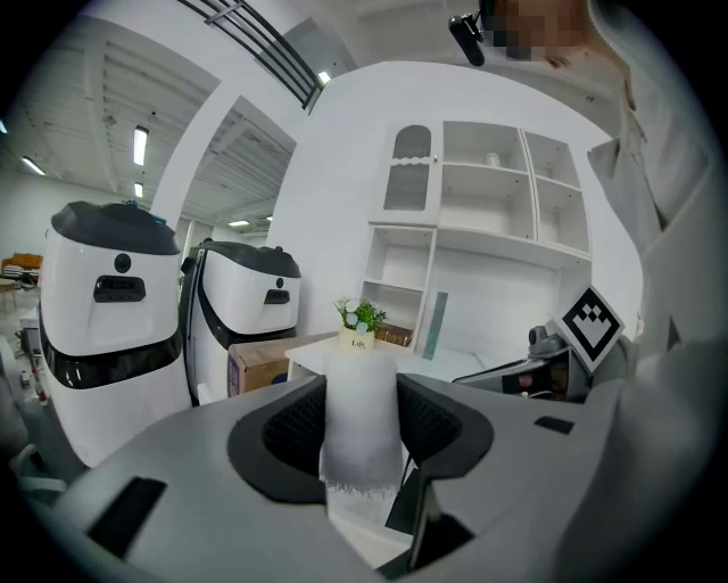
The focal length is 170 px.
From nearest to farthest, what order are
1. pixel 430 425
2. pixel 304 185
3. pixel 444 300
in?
pixel 430 425, pixel 444 300, pixel 304 185

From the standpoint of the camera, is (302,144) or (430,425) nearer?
(430,425)

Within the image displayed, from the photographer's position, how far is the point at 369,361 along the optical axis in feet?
0.312

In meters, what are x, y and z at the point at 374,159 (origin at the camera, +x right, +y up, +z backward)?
(0.088, 0.906, -1.011)

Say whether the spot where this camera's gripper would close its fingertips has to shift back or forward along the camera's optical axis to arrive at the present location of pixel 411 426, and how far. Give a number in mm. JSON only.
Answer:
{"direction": "back", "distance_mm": 30}

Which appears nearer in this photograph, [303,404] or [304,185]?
[303,404]

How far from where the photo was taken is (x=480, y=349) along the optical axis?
724 mm

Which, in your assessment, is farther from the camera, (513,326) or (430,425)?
(513,326)

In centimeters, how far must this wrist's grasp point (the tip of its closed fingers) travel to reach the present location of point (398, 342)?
58.3

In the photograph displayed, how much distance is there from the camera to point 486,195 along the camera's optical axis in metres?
0.716

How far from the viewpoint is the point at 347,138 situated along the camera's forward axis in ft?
3.732

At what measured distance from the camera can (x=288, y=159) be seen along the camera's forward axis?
6.654 ft

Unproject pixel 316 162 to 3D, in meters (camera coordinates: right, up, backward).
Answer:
(-0.393, 1.127, -1.264)

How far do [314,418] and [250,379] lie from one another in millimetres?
518

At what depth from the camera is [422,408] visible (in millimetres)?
73

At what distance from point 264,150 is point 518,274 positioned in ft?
10.138

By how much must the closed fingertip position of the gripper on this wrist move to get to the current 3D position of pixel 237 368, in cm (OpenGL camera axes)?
(-40.4, -19.1, -33.8)

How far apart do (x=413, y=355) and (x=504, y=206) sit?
0.888m

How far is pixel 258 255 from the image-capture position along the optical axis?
70.8 centimetres

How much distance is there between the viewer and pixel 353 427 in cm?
8.0

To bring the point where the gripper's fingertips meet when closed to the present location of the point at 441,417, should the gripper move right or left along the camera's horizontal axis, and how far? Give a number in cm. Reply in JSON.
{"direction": "right", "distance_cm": 2.6}

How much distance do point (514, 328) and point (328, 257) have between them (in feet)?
3.736

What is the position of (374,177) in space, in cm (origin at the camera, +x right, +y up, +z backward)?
(8.4, 75.1, -100.3)

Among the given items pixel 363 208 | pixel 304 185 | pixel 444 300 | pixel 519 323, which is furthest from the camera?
pixel 304 185

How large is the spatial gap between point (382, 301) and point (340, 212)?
66.3 cm

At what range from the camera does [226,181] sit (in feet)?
8.535

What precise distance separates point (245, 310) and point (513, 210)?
1.375 m
